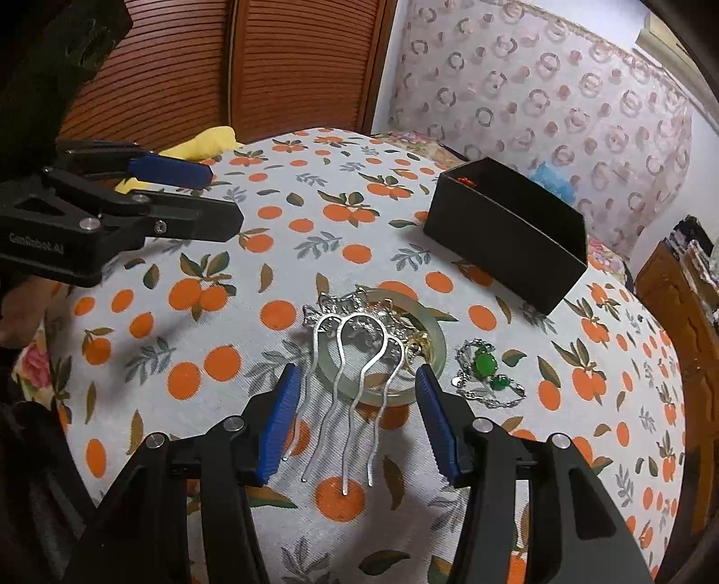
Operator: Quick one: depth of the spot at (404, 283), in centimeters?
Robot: 18.5 cm
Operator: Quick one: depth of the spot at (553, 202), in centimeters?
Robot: 22.5 cm
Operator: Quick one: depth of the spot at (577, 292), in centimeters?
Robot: 21.3 cm
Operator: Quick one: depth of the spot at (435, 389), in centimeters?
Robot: 9.6 cm
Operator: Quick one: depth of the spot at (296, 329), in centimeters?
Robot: 15.0 cm
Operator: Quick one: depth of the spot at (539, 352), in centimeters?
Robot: 16.1 cm
